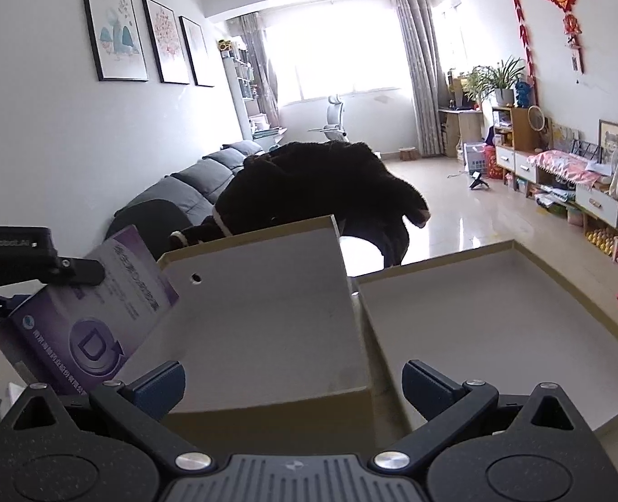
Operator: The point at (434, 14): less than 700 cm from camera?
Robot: yes
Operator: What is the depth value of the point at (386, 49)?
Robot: 382.2 cm
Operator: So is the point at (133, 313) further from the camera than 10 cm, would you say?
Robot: yes
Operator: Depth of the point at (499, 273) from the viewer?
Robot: 40.4 cm
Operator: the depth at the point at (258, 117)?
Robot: 396.6 cm
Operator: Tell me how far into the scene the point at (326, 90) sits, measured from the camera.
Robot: 410.2 cm
